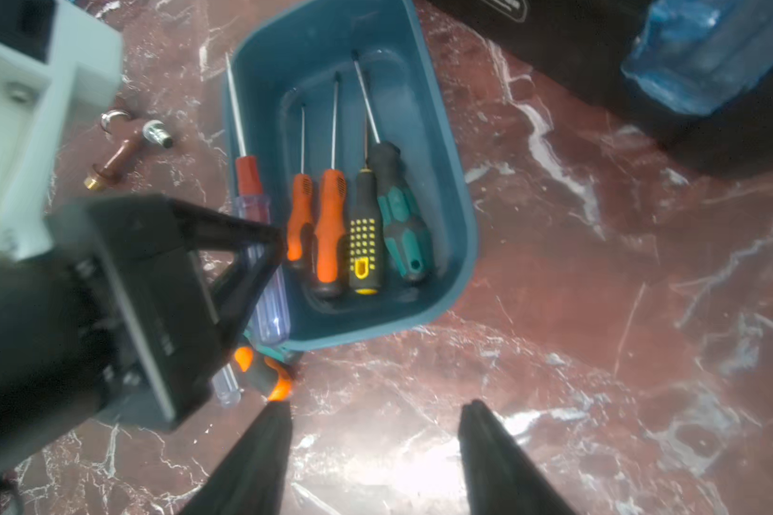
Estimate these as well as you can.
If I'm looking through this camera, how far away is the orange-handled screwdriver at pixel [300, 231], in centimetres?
27

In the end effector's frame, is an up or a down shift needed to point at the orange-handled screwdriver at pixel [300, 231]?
down

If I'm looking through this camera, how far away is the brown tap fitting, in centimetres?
37

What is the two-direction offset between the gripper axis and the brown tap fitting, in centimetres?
left: 28 / up: 2

